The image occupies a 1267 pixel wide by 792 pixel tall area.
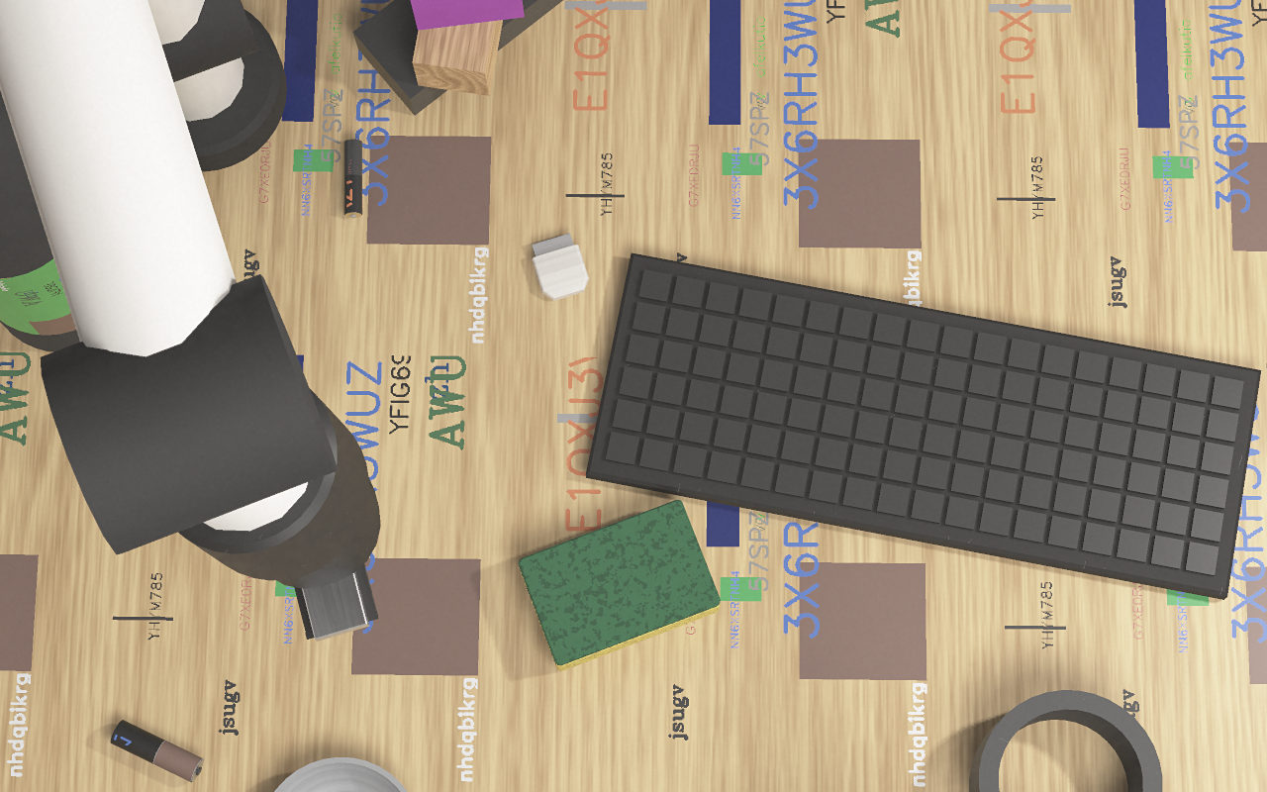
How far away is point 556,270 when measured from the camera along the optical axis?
155.0 cm

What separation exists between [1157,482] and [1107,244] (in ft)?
0.472

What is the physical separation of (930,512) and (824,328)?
0.119 meters

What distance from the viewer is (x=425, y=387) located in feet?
5.065

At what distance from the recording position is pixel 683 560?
4.889 ft

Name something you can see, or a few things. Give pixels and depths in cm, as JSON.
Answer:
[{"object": "battery", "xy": [156, 750], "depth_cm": 148.5}, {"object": "sponge", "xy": [620, 585], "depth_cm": 148.8}]

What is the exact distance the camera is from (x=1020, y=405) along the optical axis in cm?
152.3

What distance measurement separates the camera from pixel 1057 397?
59.87 inches

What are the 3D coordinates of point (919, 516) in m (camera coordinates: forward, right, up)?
(1.506, 0.157, -0.066)

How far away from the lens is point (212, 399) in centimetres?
90.6

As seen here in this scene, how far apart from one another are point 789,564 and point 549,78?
0.315 meters

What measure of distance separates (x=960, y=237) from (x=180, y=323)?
73.1 cm

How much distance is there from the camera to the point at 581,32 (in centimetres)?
159.1

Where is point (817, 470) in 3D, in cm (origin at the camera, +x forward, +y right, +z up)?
(151.3, 10.1, -4.1)

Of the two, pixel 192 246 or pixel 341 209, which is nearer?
pixel 192 246

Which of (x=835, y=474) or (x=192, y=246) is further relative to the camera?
(x=835, y=474)

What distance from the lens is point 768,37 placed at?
158.9 centimetres
